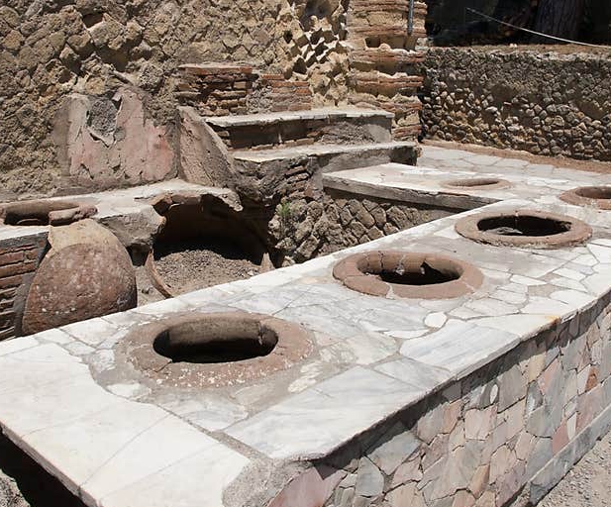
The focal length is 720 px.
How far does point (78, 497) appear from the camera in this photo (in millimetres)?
2058

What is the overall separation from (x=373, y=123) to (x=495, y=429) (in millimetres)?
5403

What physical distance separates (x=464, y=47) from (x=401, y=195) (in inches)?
284

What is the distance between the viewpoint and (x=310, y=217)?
6832mm

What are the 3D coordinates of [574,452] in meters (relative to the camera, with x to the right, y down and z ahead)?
(1.35, 1.00, 3.62)

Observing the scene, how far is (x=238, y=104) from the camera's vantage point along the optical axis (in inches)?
270

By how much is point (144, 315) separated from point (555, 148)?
8657mm

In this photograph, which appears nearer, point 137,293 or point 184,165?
point 137,293

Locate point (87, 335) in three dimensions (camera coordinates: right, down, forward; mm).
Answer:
(-908, 340, 3068)

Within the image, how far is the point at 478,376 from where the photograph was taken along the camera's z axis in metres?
2.76

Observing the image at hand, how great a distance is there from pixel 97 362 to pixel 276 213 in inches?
153

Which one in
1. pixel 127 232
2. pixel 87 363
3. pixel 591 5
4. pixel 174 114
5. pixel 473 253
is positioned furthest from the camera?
pixel 591 5

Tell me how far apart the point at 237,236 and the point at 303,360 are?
410 cm

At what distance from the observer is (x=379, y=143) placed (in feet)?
26.0

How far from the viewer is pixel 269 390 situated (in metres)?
2.56

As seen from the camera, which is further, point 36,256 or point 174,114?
point 174,114

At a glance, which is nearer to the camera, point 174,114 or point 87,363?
point 87,363

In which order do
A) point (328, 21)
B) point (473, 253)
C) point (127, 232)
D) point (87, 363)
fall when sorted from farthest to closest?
point (328, 21), point (127, 232), point (473, 253), point (87, 363)

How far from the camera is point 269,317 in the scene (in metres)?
3.22

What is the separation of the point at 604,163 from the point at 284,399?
8.80 metres

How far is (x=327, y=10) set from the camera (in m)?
8.22

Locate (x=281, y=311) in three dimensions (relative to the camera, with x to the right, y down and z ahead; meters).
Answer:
(-0.11, 0.27, 3.38)

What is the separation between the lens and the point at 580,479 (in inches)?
140
